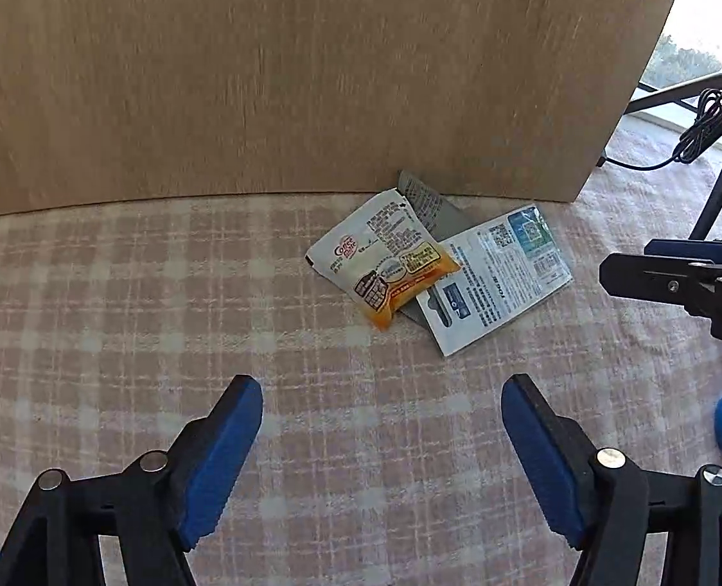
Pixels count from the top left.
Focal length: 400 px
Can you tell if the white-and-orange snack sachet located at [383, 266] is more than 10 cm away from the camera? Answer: Yes
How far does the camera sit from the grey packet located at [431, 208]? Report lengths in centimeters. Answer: Roughly 20.7 cm.
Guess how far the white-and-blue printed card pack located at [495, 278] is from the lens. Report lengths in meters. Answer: Approximately 0.203 m.
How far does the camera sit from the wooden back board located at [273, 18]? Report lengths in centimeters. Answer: Maybe 13.5 cm.
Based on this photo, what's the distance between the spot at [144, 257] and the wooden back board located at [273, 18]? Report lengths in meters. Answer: About 0.139 m.
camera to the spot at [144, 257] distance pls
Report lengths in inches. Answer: The depth is 7.6 in.
